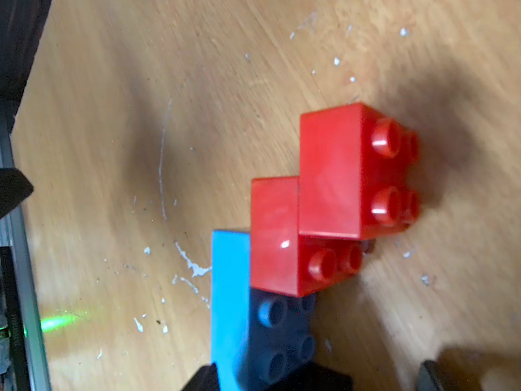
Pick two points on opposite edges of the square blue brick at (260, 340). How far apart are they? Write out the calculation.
Physical size ≈ 3.6 cm
Edges: (211, 340), (314, 341)
Apparent size = √((314 - 211)² + (341 - 340)²) = 103 px
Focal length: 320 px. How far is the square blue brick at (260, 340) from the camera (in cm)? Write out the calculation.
Distance from the camera = focal length × physical size / apparent size = 320 × 3.6 / 103 = 11.2 cm
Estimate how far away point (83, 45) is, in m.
0.260
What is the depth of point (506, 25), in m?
0.085
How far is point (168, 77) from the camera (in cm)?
18.2
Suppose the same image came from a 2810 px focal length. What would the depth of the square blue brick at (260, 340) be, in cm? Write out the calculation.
Distance from the camera = focal length × physical size / apparent size = 2810 × 3.6 / 103 = 98.2 cm
